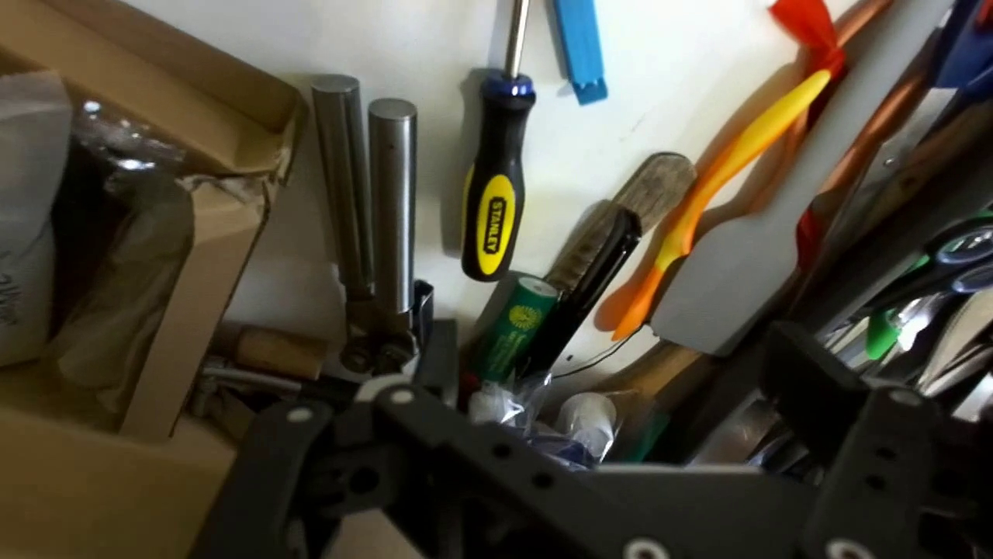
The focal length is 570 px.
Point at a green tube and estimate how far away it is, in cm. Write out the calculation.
Position in the image: (516, 326)
Endpoints: (495, 321), (531, 341)
Apparent size = √((531 - 495)² + (341 - 321)²) = 41 px
True size ≈ 2.2 cm
Distance from the camera = focal length · true size / apparent size = 570 · 2.2 / 41 = 30.6 cm
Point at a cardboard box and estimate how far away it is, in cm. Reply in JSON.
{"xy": [226, 116], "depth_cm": 22.5}
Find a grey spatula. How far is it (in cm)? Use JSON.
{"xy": [721, 288], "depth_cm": 28.7}
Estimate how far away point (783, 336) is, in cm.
14.8
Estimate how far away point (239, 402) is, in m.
0.315
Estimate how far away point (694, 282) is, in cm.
28.7
